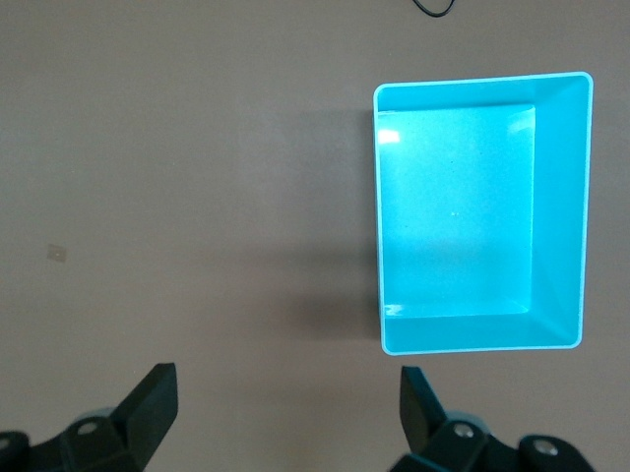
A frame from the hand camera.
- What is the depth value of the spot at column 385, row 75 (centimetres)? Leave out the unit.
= 51.8
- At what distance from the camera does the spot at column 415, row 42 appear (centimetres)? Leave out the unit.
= 51.2
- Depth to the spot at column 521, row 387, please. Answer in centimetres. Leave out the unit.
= 56.6
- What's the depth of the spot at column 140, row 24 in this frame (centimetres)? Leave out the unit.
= 52.2
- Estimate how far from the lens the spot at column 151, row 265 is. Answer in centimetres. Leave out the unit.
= 56.5
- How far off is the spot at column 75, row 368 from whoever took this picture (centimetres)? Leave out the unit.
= 59.0
